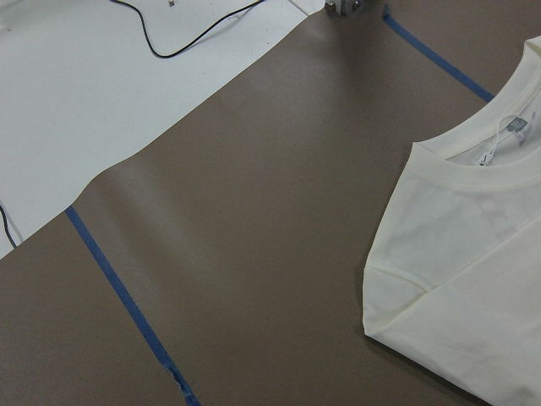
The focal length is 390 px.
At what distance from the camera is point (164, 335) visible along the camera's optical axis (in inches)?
14.16

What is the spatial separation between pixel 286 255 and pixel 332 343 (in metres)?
0.087

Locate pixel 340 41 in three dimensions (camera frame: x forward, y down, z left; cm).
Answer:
(43.8, -18.3, -7.7)

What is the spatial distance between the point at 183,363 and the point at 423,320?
8.32 inches

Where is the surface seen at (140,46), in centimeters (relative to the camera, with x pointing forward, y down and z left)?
(62.1, -25.2, 20.6)

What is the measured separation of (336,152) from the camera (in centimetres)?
39.5

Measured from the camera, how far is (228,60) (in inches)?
23.06

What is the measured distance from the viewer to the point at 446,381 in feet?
1.033

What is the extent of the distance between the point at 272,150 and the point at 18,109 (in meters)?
0.458

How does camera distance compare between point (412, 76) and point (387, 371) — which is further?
point (412, 76)

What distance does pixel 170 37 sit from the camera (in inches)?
24.30

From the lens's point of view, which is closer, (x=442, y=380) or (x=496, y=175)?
(x=442, y=380)

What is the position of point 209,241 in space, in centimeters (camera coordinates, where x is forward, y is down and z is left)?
(38.4, 3.5, 6.0)

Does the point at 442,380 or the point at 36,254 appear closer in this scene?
the point at 442,380

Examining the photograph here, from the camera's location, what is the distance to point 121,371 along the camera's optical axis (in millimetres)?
355

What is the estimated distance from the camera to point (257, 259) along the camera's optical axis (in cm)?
37.1

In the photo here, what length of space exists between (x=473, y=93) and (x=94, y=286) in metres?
0.423

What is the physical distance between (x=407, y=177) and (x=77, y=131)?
47.4 cm

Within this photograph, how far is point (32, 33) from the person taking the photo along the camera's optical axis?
0.666m

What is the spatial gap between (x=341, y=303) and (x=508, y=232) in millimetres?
159

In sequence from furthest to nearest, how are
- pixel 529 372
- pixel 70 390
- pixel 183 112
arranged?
pixel 183 112 > pixel 70 390 > pixel 529 372

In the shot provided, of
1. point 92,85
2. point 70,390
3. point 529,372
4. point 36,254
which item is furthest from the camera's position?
point 92,85

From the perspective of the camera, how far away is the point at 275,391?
33.1 cm
